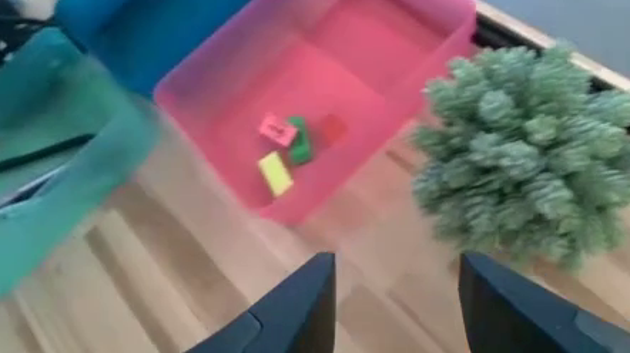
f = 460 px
Is the distance from the camera to the erasers near (277,177) smaller than the distance from the camera to the point at (506,9)?
yes
Could you check if the point at (615,50) is closer to the camera than 100 centimeters?
no
How far is the point at (157,246) from where the picture was taken (centimeters)?
about 46.5 centimeters
What's the camera's distance to the point at (312,80) (centimeters)?
about 48.5 centimeters
Please verify whether the lens is less than 41 centimeters from the point at (617,241).
yes
Depth of the point at (619,161) from the viewer (centimeters)?
about 24.6 centimeters
Estimate the distance between the camera and the point at (629,167). (in centimeters)
about 24.6 centimeters
